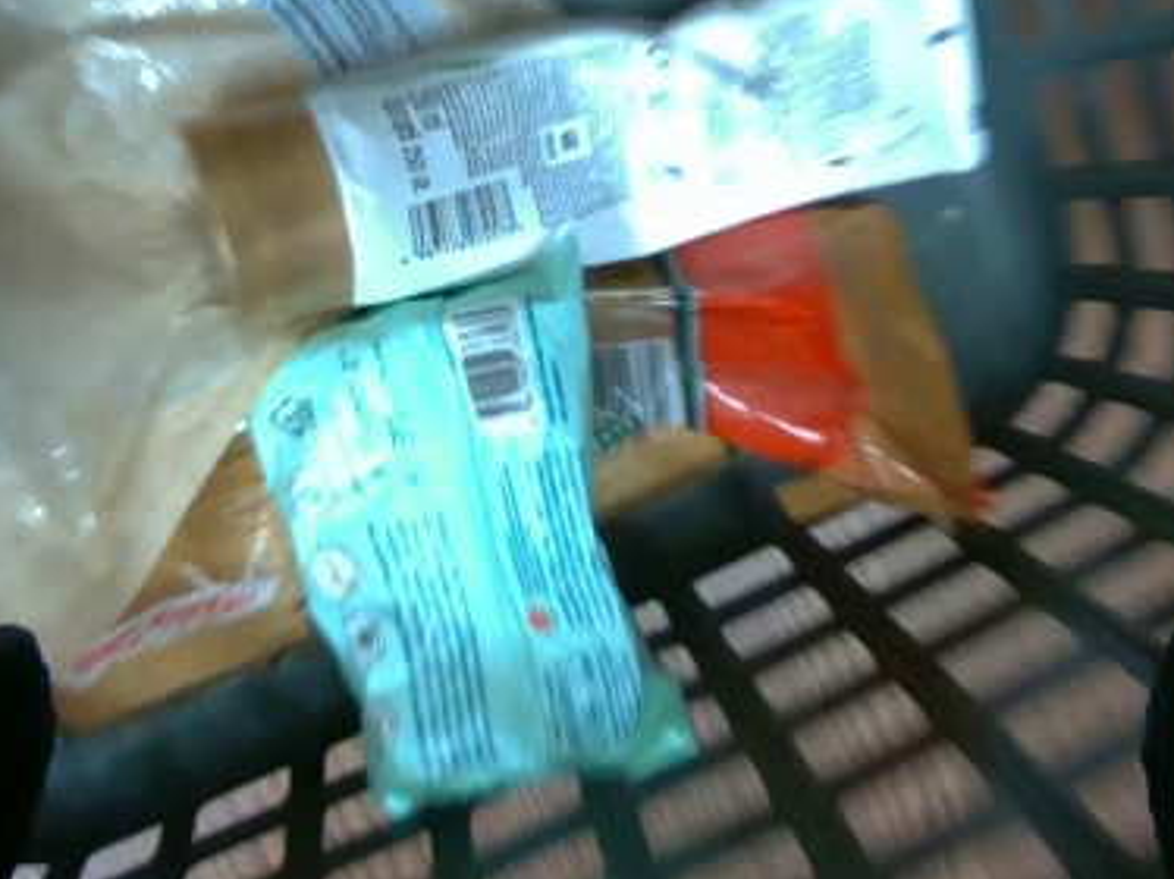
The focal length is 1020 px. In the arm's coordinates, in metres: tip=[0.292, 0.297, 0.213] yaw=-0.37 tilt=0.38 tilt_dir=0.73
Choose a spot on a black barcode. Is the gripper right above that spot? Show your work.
Black barcode: pixel (466, 218)
Where the gripper would land: (462, 409)
Error right in the image ≈ 0.001 m
Error up in the image ≈ 0.042 m
Image right, in the arm's axes = (cos(yaw), sin(yaw)) = (cos(-0.37), sin(-0.37)) = (0.932, -0.362)
Image up, in the arm's axes = (-sin(yaw), cos(yaw)) = (0.362, 0.932)
Move = error right * image right + error up * image up = 0.001 * (0.932, -0.362) + 0.042 * (0.362, 0.932) = (0.016, 0.039) m
New position = tip + move = (0.292, 0.297) + (0.016, 0.039) = (0.308, 0.336) m
Length of the move = sqrt(0.016^2 + 0.039^2) = 0.042 m
Lined up (within 0.02 m)? 0.042 >= 0.02, so no
